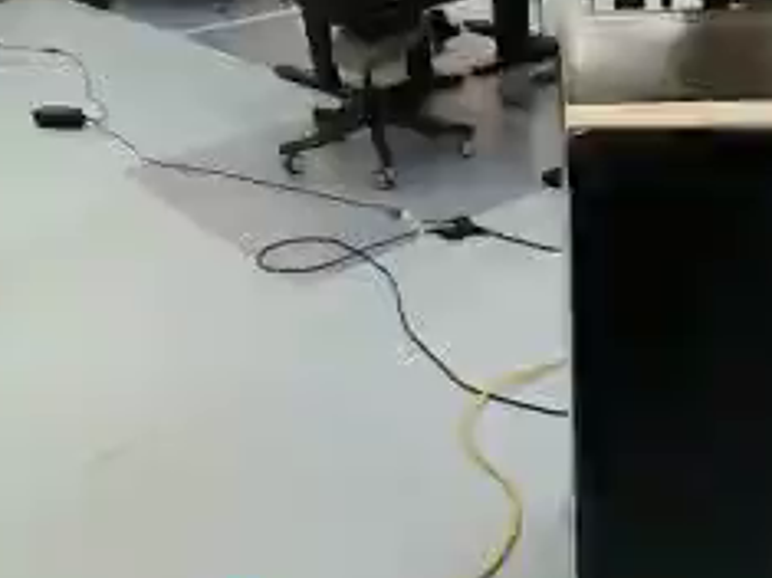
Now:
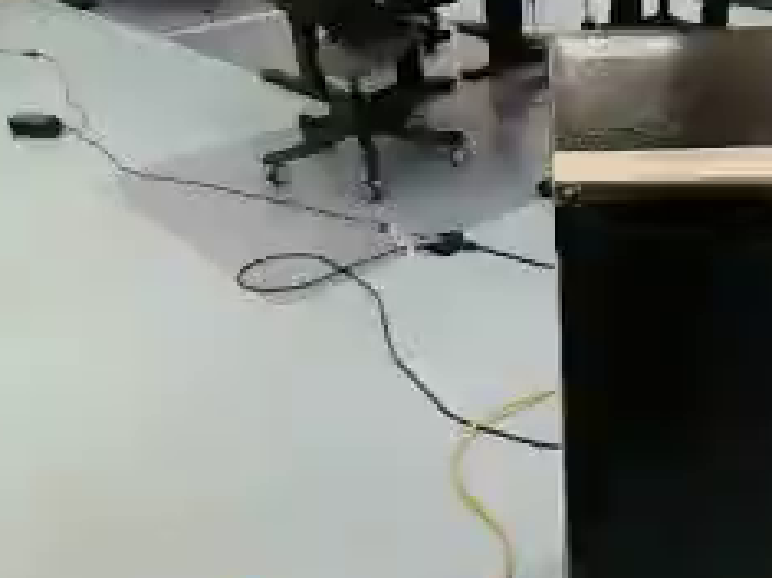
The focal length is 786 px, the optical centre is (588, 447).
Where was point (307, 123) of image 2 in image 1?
[321, 115]
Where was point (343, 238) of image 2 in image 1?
[357, 223]
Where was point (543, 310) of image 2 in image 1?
[549, 287]
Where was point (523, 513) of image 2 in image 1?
[531, 472]
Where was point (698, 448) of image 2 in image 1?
[689, 368]
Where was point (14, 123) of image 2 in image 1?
[39, 115]
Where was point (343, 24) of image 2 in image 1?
[356, 21]
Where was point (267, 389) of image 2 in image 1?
[288, 360]
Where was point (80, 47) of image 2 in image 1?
[99, 44]
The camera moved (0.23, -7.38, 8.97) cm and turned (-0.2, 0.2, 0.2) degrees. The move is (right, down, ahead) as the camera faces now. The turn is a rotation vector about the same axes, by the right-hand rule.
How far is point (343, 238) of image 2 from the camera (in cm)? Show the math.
Match in image 1: (357, 223)
Lens distortion: small
Corrected for the turn = (357, 223) rotated by (0.2, -0.2, -0.2) degrees = (353, 221)
Shift in y = 221 - 238 = -17 px
Pixels from centre = 221 - 447 = -226 px
Depth = (focal length * move down - pixels from centre * move ahead) / shift = (786 * (-7.38) - (-226) * 8.97) / (-17) = (-5800.68 - (-2027.22)) / (-17) = -3773.46 / (-17) = 222.0 cm
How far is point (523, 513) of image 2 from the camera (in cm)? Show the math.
Match in image 1: (531, 472)
Lens distortion: small
Corrected for the turn = (531, 472) rotated by (0.2, -0.2, -0.2) degrees = (528, 469)
Shift in y = 469 - 513 = -44 px
Pixels from centre = 469 - 447 = 22 px
Depth = (focal length * move down - pixels from centre * move ahead) / shift = (786 * (-7.38) - 22 * 8.97) / (-44) = (-5800.68 - 197.34) / (-44) = -5998.02 / (-44) = 136.3 cm
